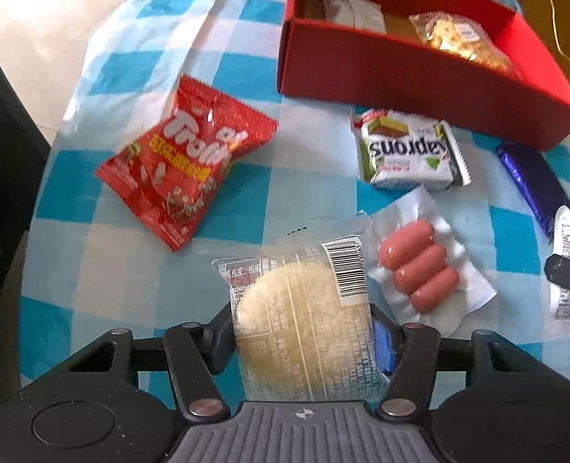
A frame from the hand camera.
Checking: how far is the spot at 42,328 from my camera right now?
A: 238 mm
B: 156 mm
B: 156 mm
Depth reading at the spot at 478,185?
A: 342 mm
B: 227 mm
B: 227 mm
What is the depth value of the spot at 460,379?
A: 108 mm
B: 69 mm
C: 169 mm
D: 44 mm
C: 169 mm
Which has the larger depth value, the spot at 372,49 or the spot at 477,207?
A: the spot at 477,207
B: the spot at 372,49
A: the spot at 477,207
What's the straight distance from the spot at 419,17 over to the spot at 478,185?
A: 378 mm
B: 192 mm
B: 192 mm
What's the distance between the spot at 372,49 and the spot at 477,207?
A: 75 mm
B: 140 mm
B: 140 mm
